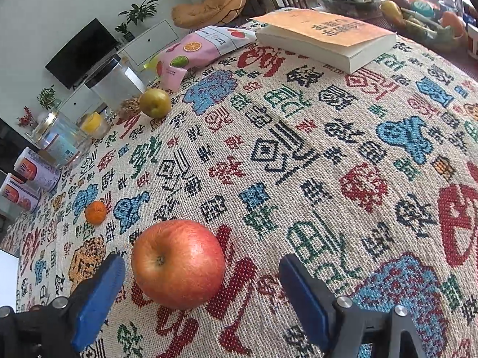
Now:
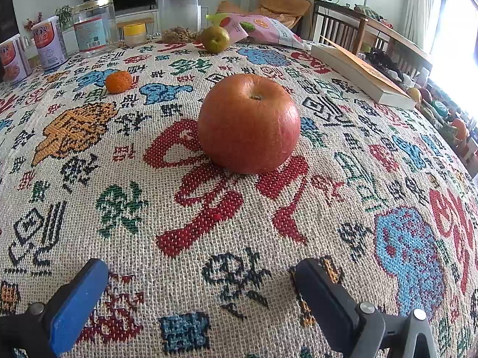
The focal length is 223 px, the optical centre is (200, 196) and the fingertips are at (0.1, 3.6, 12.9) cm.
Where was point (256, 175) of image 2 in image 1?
[204, 301]
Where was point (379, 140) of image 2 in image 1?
[356, 155]
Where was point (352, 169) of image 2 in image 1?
[311, 243]
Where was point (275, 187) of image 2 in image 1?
[222, 305]
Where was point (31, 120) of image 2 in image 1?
[57, 263]
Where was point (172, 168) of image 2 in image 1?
[148, 305]
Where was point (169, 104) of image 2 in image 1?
[134, 232]
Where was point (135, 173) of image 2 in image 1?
[130, 313]
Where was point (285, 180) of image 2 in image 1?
[231, 295]
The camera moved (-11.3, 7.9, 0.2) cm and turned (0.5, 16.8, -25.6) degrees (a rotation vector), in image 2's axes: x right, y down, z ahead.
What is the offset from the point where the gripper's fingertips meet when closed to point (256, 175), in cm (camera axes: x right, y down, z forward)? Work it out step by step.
In image 1: (204, 301)
Lens distortion: small
With the camera's turn undone = (204, 301) rotated by (-0.5, -16.8, 25.6) degrees = (88, 286)
Parallax in x = 88 - 256 = -168 px
Pixels from centre = 88 - 200 = -112 px
Depth = (focal length * move right - pixels from centre * move ahead) / parallax = (223 * (-11.3) - (-112) * 0.2) / (-168) = (-2519.9 - (-22.4)) / (-168) = -2497.5 / (-168) = 14.9 cm
Right of the camera: about 3.9 cm
Down from the camera: about -1.4 cm
From the fingertips = (right, down, depth) - fingertips = (3.9, -1.4, 14.9) - (0.1, 3.6, 12.9) = (3.8, -5.0, 2.0) cm
Would closing now pinch that exact spot? no
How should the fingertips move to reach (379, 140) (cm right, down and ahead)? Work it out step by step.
In image 1: (356, 155)
Lens distortion: too large to triangulate
Depth: about 18.1 cm
Right of the camera: about 19.8 cm
Down from the camera: about -6.3 cm
From the fingertips = (right, down, depth) - fingertips = (19.8, -6.3, 18.1) - (0.1, 3.6, 12.9) = (19.7, -9.9, 5.2) cm
Would closing now pinch that exact spot? no
